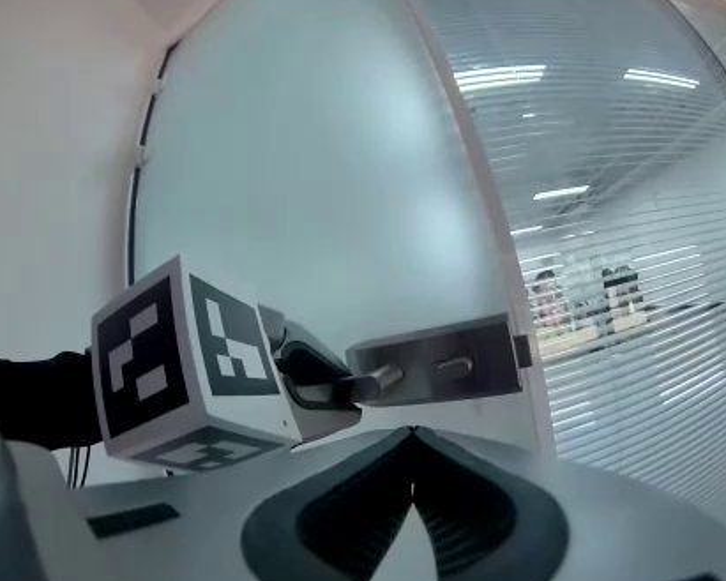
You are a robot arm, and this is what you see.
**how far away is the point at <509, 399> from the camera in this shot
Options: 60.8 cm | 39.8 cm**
39.8 cm

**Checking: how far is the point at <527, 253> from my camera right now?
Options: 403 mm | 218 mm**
403 mm

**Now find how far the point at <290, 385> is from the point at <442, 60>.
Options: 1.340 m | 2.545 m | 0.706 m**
0.706 m

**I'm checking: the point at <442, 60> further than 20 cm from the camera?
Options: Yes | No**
Yes

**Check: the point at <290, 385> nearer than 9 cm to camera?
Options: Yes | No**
No

